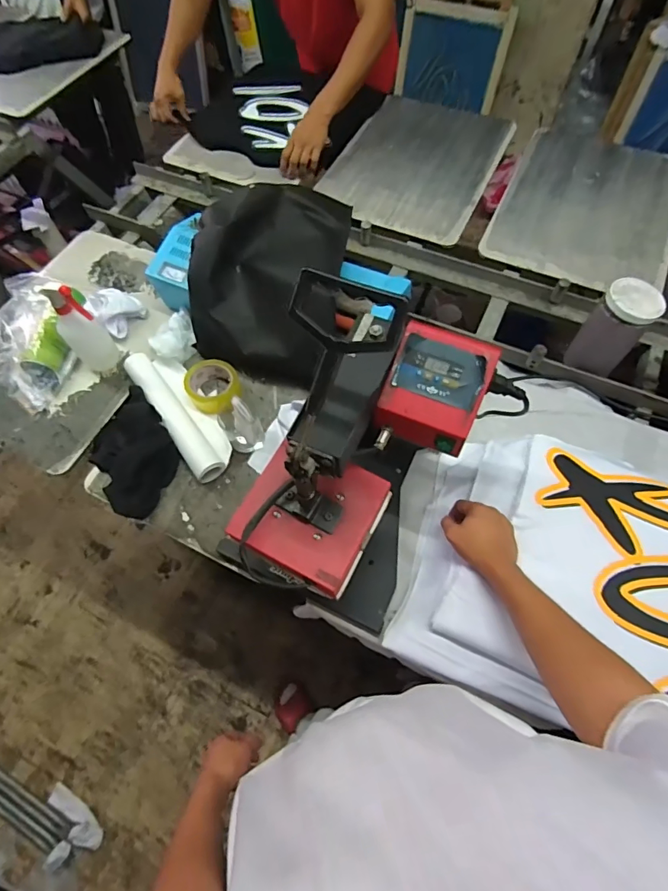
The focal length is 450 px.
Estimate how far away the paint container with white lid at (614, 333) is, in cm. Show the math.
Edges: (648, 283), (585, 372)
Real size ≈ 20.3 cm
Size in pixels = √((648 − 585)² + (372 − 283)²) = 109 px
Distance = focal length × real size ÷ size in pixels = 450 × 20.3 ÷ 109 = 83.8 cm
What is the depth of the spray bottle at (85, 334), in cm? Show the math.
Edges: (43, 286), (113, 370)
Real size ≈ 20.8 cm
Size in pixels = √((113 − 43)² + (370 − 286)²) = 109 px
Distance = focal length × real size ÷ size in pixels = 450 × 20.8 ÷ 109 = 85.9 cm
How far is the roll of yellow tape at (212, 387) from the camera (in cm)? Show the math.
Edges: (184, 387), (241, 387)
Real size ≈ 11.2 cm
Size in pixels = 241 − 184 = 57 px
Distance = focal length × real size ÷ size in pixels = 450 × 11.2 ÷ 57 = 88.4 cm
